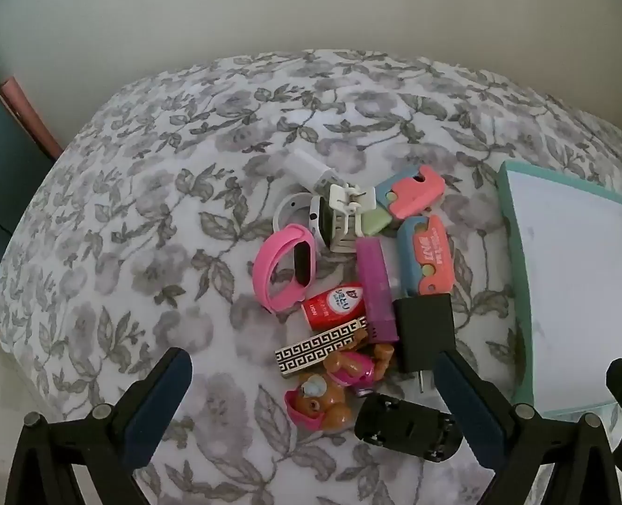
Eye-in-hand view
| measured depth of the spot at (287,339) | 0.21m. |
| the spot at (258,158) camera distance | 0.31m. |
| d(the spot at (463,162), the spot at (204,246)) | 0.28m. |
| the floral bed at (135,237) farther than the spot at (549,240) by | 0.08m. |
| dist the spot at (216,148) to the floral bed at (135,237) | 0.15m. |
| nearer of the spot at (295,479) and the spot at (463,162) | The spot at (295,479). |
